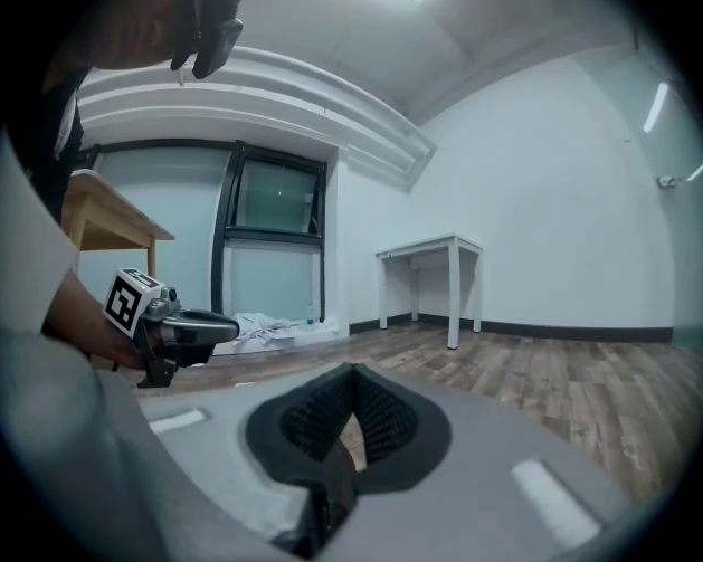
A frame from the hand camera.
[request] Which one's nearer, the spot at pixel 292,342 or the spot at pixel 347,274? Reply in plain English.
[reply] Between the spot at pixel 292,342 and the spot at pixel 347,274, the one that comes first in depth is the spot at pixel 292,342.
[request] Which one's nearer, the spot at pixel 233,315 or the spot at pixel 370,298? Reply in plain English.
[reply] Between the spot at pixel 233,315 and the spot at pixel 370,298, the one that comes first in depth is the spot at pixel 233,315.
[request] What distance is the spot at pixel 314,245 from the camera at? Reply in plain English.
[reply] The spot at pixel 314,245 appears at a camera distance of 1.65 metres.
